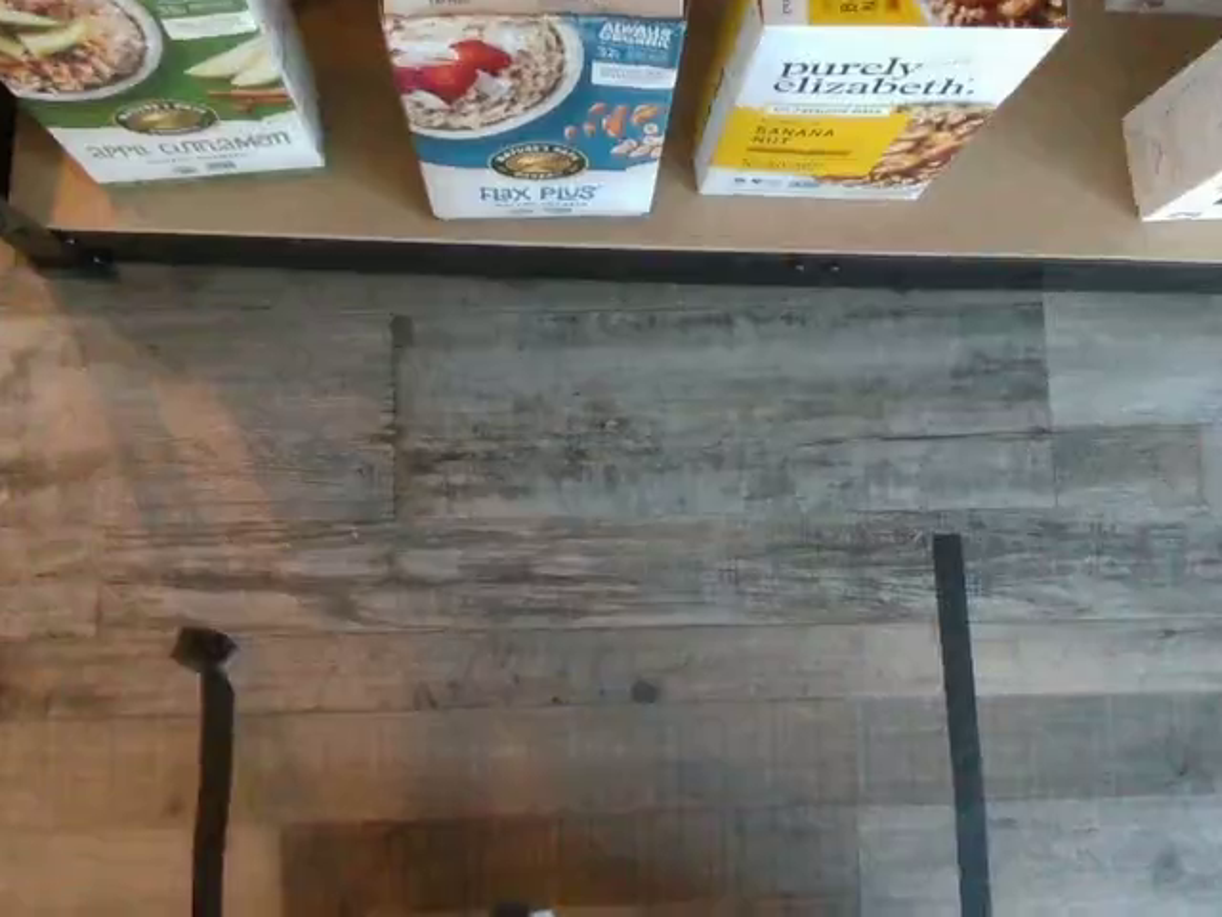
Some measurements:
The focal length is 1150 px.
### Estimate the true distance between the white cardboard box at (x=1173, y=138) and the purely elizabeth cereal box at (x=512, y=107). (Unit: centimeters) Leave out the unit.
37.3

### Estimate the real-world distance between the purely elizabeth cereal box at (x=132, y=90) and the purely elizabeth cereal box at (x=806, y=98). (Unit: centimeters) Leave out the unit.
31.5

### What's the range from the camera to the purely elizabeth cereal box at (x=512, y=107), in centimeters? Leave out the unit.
53.4

